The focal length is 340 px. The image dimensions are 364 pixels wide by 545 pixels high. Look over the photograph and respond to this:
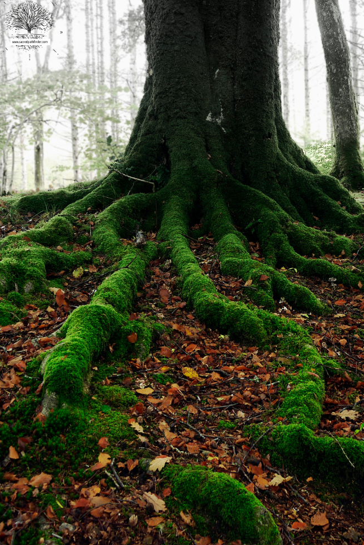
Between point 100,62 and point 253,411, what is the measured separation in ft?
111

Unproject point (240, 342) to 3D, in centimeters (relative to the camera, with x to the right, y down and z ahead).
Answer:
(63, 75, 359)

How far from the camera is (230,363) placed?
10.9 feet

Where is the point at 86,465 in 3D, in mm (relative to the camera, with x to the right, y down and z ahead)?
(-608, 1241, 2140)

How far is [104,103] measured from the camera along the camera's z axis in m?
14.4

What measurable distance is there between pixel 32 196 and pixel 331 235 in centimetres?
543

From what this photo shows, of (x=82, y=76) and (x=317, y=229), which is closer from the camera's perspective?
(x=317, y=229)

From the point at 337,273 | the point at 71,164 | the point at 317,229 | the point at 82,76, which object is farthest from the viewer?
the point at 71,164

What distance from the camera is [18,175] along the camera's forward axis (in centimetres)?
4547

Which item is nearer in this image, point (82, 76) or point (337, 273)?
point (337, 273)

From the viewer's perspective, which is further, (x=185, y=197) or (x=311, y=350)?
(x=185, y=197)

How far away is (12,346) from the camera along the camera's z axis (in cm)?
297

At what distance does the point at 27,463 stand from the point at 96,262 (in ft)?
9.34

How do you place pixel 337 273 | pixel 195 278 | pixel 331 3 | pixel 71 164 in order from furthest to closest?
pixel 71 164
pixel 331 3
pixel 337 273
pixel 195 278

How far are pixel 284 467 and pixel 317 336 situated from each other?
5.47 ft

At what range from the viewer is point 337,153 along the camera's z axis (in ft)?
33.2

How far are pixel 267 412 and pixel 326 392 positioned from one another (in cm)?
70

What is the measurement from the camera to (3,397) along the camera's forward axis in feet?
7.91

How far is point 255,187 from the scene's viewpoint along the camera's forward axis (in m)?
6.15

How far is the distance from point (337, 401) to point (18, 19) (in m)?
12.6

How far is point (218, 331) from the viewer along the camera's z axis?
146 inches

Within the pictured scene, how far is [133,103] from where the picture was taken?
21.8 metres

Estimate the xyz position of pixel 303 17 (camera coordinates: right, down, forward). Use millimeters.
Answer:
(10581, -22176, 29323)
